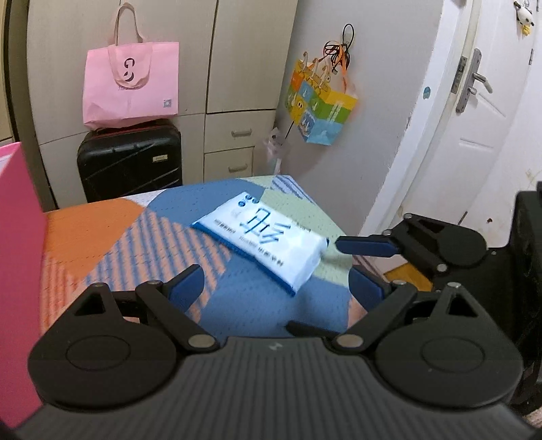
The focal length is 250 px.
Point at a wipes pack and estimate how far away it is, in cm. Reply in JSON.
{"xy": [287, 249], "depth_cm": 24.2}
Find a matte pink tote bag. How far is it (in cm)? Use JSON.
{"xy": [130, 81], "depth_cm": 61.6}
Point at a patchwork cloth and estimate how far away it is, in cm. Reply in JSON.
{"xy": [127, 242], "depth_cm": 23.1}
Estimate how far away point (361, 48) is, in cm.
64.8
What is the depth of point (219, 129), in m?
1.042
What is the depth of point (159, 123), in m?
0.760
